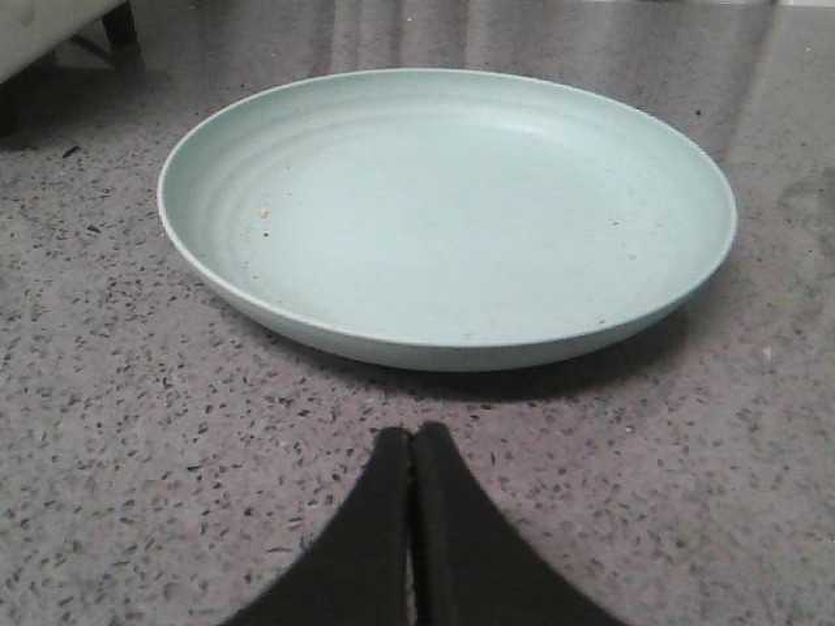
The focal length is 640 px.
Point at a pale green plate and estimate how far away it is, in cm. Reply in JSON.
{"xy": [444, 210], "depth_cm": 25.8}
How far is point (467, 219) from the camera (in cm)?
25.3
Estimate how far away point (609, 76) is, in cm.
40.8
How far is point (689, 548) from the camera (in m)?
0.149
